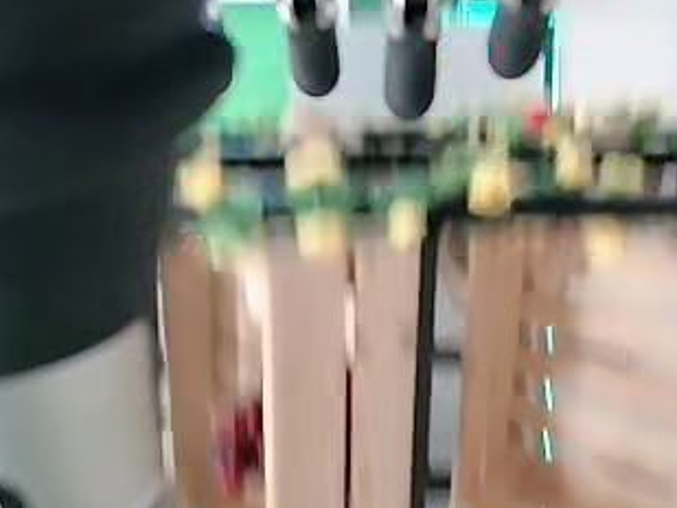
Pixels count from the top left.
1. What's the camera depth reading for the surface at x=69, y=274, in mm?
65mm
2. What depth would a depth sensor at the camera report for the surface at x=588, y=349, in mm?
829mm
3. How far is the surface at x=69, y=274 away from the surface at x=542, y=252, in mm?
823mm
